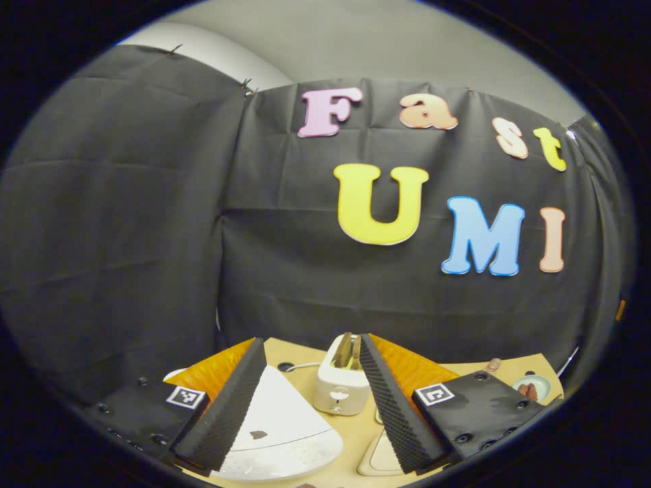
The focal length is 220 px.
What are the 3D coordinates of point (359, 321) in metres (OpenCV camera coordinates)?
(0.136, 0.345, 0.795)

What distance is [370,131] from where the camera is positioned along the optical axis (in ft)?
2.538

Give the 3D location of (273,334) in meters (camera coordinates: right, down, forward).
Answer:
(-0.228, 0.464, 0.876)

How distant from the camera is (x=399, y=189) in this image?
2.496 feet

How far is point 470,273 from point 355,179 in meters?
0.603

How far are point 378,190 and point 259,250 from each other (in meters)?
0.559

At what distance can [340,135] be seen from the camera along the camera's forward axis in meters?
0.807

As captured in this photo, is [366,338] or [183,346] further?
[183,346]

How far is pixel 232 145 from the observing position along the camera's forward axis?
0.905m

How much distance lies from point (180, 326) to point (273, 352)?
441 mm

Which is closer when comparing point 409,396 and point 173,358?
point 409,396

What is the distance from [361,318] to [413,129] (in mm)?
897

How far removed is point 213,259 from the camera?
895 mm

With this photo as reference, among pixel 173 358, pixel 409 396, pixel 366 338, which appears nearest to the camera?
pixel 409 396

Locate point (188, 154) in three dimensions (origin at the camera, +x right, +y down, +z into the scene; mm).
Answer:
(-571, -443, 712)

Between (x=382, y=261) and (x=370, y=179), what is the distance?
0.355 meters

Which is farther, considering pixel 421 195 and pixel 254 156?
pixel 254 156

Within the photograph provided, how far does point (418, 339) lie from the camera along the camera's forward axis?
73.2cm

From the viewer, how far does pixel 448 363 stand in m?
0.690

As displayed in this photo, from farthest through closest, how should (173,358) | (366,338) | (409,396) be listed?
(173,358), (366,338), (409,396)

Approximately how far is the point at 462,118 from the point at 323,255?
0.945 meters

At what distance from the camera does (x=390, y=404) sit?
2.66 inches

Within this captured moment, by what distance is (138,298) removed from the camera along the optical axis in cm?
56.4
